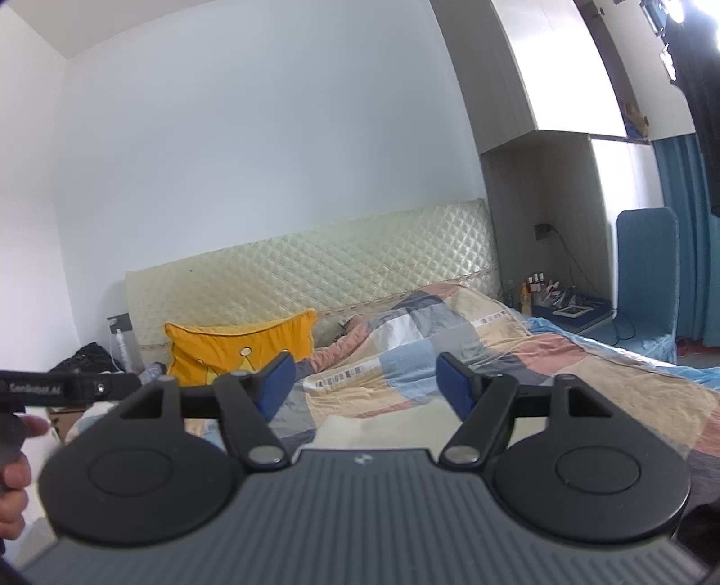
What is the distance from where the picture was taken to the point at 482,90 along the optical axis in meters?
1.403

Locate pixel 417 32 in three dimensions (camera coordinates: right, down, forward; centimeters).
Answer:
(30.2, -145.9, 156.1)

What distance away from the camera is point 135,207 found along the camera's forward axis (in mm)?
1383

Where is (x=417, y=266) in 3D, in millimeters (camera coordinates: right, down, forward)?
(235, -56, 1533)

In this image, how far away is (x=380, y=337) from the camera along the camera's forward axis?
113.8 cm

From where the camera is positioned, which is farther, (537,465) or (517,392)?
(517,392)

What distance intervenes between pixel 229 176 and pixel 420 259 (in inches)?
39.64

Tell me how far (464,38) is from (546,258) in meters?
1.324

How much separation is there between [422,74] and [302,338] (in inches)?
60.09

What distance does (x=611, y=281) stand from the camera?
4.355 ft

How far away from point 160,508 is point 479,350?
1042mm

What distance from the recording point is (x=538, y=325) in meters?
1.046

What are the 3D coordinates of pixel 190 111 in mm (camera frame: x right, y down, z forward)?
(-917, -868, 1396)

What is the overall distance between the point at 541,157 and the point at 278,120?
1.419m

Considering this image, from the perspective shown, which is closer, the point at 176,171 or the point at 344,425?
the point at 344,425

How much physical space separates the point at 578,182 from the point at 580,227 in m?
0.235

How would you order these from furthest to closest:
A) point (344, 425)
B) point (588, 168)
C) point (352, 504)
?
point (588, 168) > point (344, 425) > point (352, 504)

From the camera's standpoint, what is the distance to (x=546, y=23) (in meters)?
1.140

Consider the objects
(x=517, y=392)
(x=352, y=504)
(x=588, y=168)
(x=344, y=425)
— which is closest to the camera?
(x=352, y=504)

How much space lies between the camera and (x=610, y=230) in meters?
1.294

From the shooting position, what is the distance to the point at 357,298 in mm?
1482

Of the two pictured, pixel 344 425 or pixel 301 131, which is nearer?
pixel 344 425

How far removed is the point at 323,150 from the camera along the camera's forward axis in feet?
5.062
